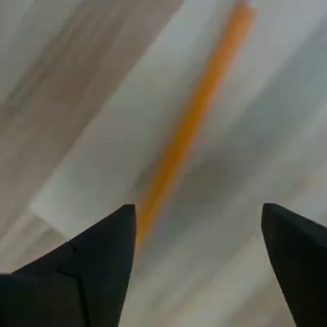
Q1. Checking: how far is the yellow-orange pencil at (187, 127) from my camera right now?
A1. Approx. 0.120 m.

Q2. Quick one: lateral offset from the jaws to the yellow-orange pencil at (187, 127)?
A2. Left: 0.004 m.

